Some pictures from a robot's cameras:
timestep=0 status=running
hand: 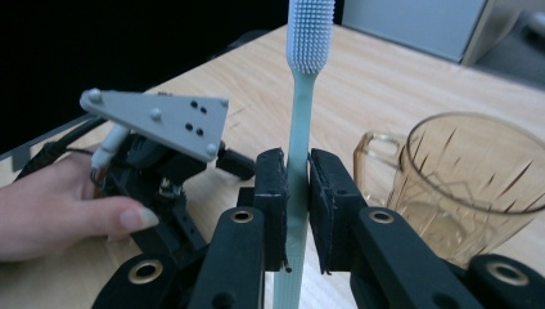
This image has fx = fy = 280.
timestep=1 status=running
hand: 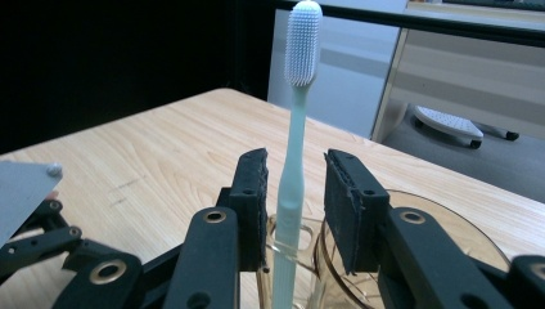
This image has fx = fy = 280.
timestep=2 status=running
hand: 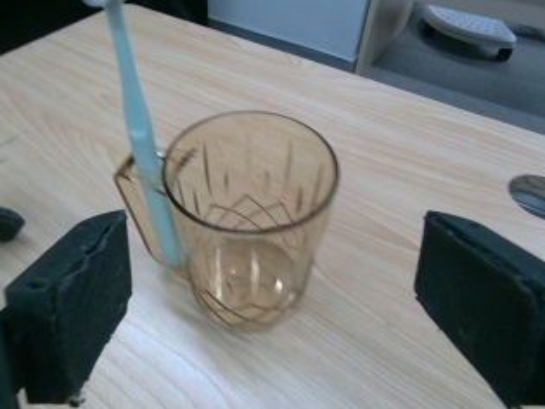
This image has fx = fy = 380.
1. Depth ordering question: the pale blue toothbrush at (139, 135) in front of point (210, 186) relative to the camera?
Yep.
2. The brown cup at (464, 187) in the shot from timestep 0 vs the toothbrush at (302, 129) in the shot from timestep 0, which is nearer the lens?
The toothbrush.
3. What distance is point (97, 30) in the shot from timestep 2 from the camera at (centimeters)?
About 47.2 centimetres.
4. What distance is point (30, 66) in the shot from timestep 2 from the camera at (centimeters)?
About 40.5 centimetres.
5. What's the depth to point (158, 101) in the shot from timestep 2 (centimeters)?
About 37.1 centimetres.
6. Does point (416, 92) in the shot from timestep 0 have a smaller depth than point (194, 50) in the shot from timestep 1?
Yep.
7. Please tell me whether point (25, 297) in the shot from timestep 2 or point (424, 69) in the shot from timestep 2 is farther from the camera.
Point (424, 69) in the shot from timestep 2.
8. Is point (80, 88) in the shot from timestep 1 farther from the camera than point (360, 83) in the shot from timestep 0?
Yep.
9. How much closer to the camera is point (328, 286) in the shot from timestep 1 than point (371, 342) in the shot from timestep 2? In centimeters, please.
11.1 centimetres.
